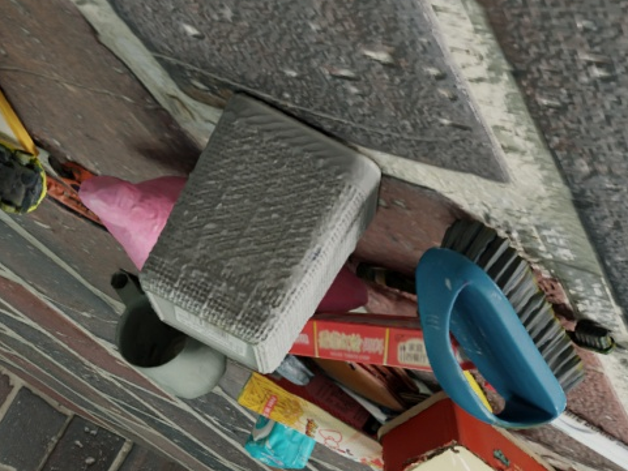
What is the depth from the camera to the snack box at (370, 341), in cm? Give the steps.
Opposite edges: (291, 346), (429, 359)
Actual size across the view ≈ 8.8 cm
Apparent size = sqrt((429 - 291)^2 + (359 - 346)^2) = 139 px
Focal length ≈ 1200 px
Depth = focal length * actual size / apparent size = 1200 * 8.8 / 139 = 76.0 cm
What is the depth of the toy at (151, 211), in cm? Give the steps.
Opposite edges: (85, 205), (353, 273)
Actual size across the view ≈ 18.0 cm
Apparent size = sqrt((353 - 85)^2 + (273 - 205)^2) = 276 px
Depth = focal length * actual size / apparent size = 1200 * 18.0 / 276 = 78.3 cm
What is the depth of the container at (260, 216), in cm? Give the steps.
Opposite edges: (317, 129), (203, 342)
Actual size across the view ≈ 13.0 cm
Apparent size = sqrt((317 - 203)^2 + (342 - 129)^2) = 242 px
Depth = focal length * actual size / apparent size = 1200 * 13.0 / 242 = 64.5 cm
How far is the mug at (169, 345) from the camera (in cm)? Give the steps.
Opposite edges: (111, 278), (221, 378)
Actual size across the view ≈ 15.3 cm
Apparent size = sqrt((221 - 111)^2 + (378 - 278)^2) = 149 px
Depth = focal length * actual size / apparent size = 1200 * 15.3 / 149 = 123.2 cm
